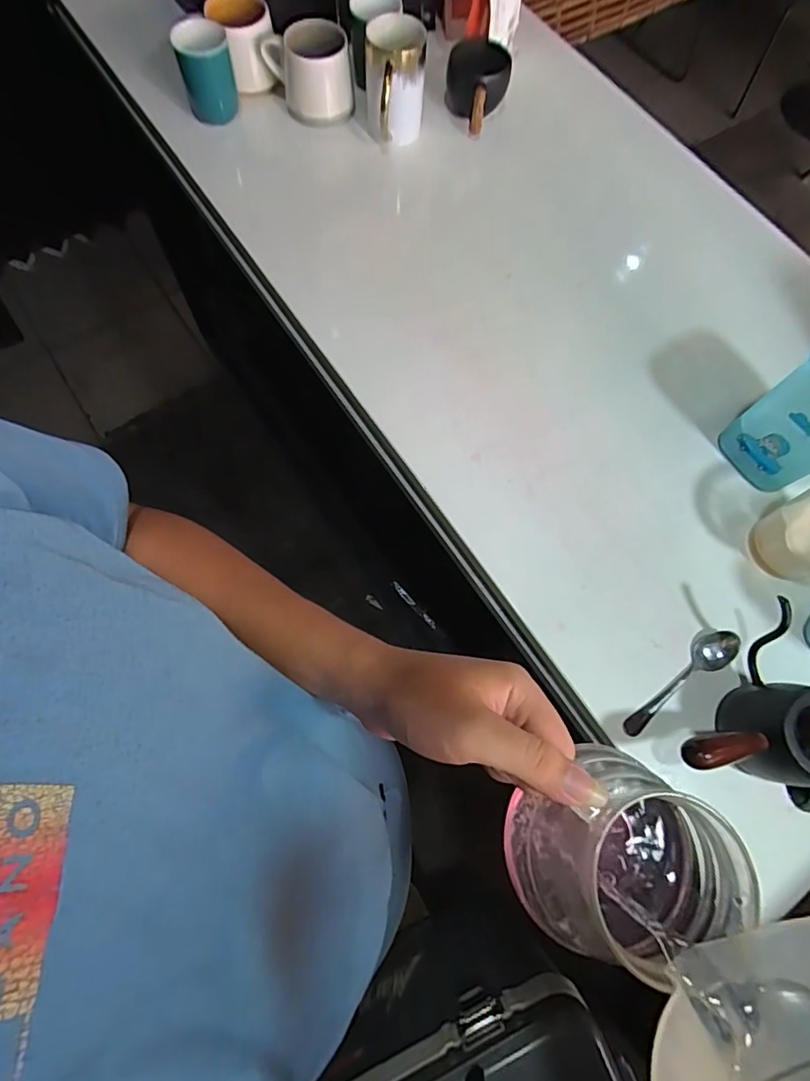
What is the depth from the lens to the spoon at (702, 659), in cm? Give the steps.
Opposite edges: (622, 727), (738, 636)
Physical size parallel to the image plane ≈ 13.4 cm
Apparent size = sqrt((738 - 622)^2 + (727 - 636)^2) = 147 px
Focal length ≈ 510 px
Distance = focal length * physical size / apparent size = 510 * 13.4 / 147 = 46.5 cm
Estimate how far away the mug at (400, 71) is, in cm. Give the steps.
Opposite edges: (395, 12), (395, 147)
Physical size parallel to the image plane ≈ 16.6 cm
Apparent size = 147 - 12 = 135 px
Distance = focal length * physical size / apparent size = 510 * 16.6 / 135 = 62.7 cm
